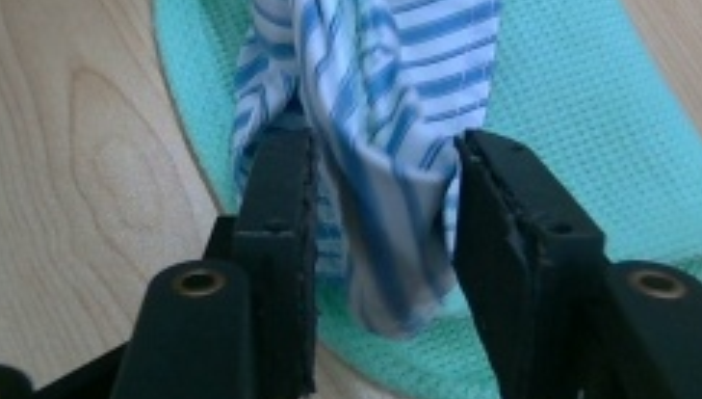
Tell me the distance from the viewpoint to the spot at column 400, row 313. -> 11.1 centimetres
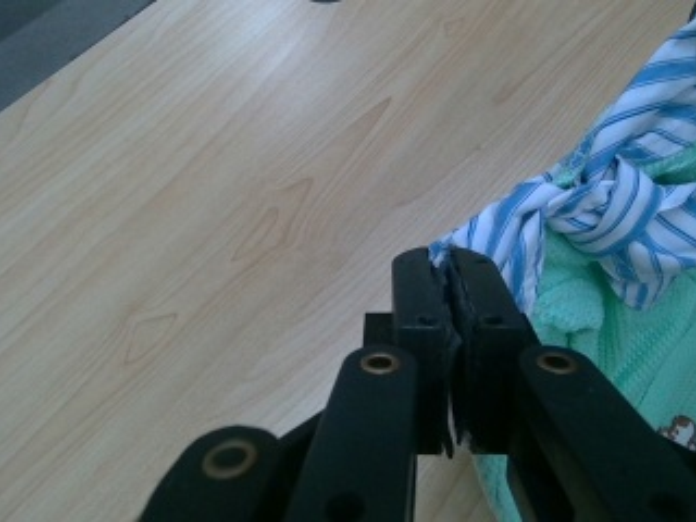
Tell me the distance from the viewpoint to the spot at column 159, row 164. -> 27.8 centimetres
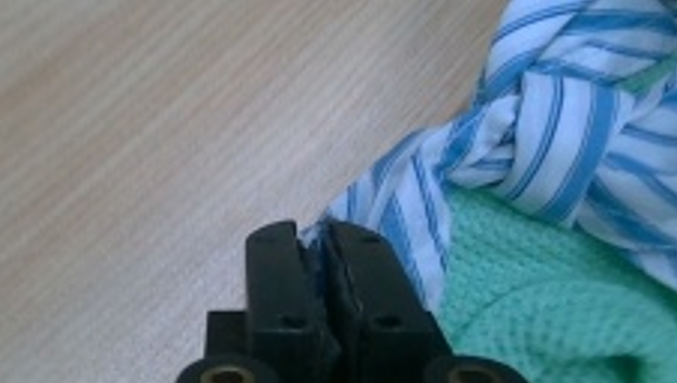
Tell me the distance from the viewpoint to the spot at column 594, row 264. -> 11.5 centimetres
